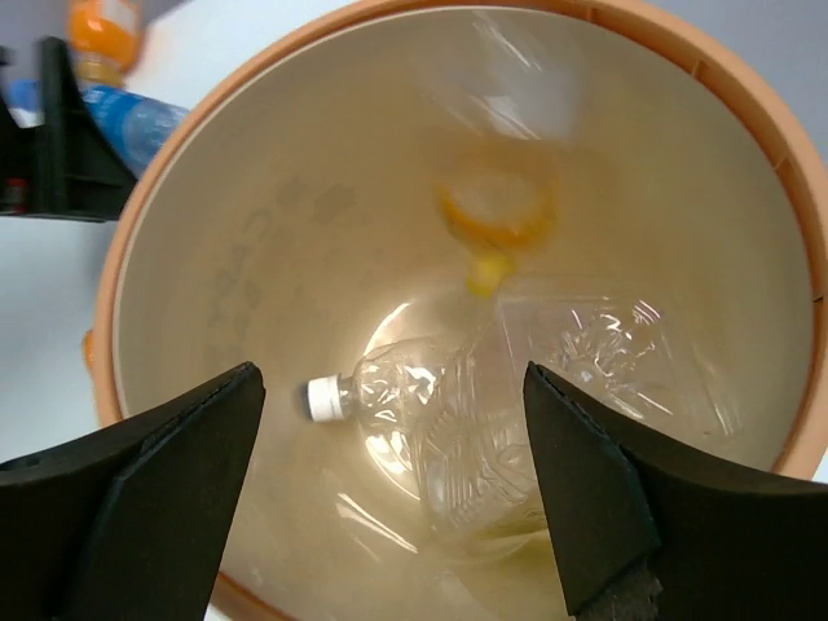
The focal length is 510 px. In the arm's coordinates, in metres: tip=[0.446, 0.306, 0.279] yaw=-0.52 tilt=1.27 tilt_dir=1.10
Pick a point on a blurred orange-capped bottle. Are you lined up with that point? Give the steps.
Blurred orange-capped bottle: pixel (498, 215)
Spot straight below the gripper: (450, 463)
Gap right in the picture ≈ 0.040 m
Gap up in the picture ≈ 0.131 m
Picture right, in the arm's axes = (cos(yaw), sin(yaw)) = (cos(-0.52), sin(-0.52)) = (0.868, -0.497)
Picture up, in the arm's axes = (-sin(yaw), cos(yaw)) = (0.497, 0.868)
Move = gap right * picture right + gap up * picture up = 0.040 * (0.868, -0.497) + 0.131 * (0.497, 0.868) = (0.100, 0.094) m
New position = tip + move = (0.446, 0.306) + (0.100, 0.094) = (0.546, 0.400) m
Length of the move = sqrt(0.100^2 + 0.094^2) = 0.137 m
Lined up (within 0.02 m)? 0.137 >= 0.02, so no
